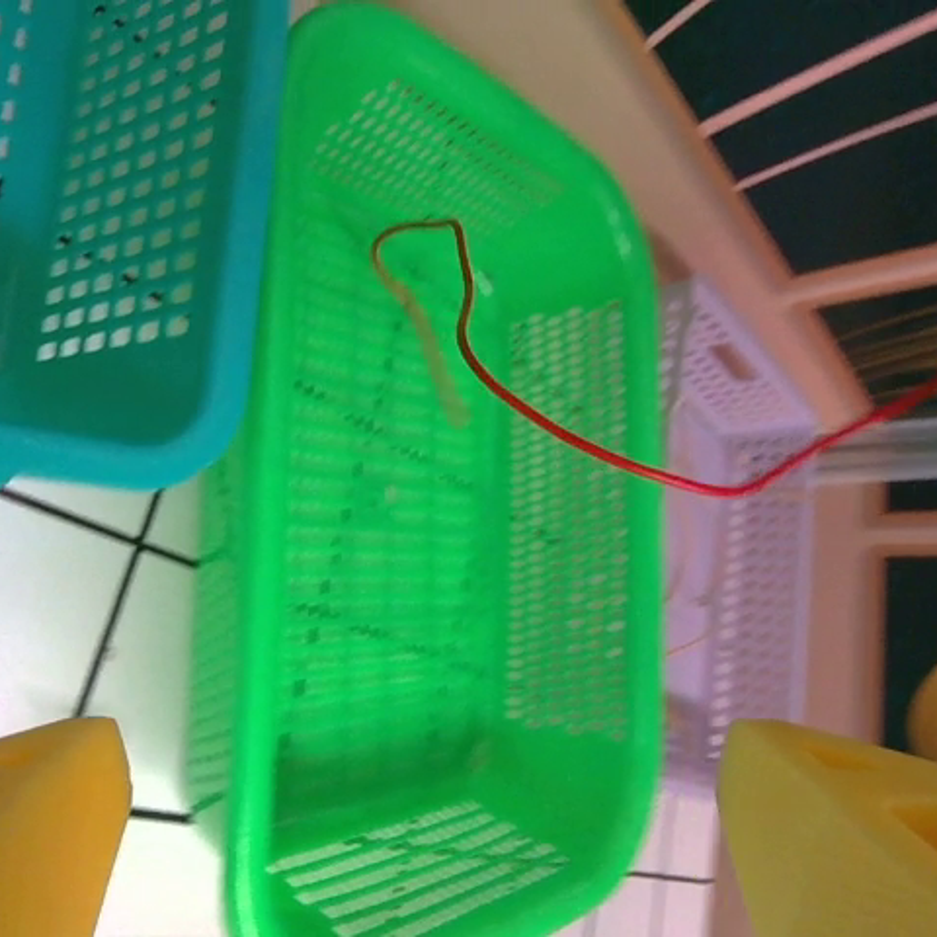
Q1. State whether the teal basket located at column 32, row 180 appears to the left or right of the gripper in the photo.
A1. Left.

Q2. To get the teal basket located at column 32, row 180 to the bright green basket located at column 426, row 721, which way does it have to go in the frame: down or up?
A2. Down.

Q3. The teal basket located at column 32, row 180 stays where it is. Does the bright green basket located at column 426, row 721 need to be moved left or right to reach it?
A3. Left.

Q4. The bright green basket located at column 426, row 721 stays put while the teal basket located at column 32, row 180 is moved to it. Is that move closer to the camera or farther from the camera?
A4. Farther.

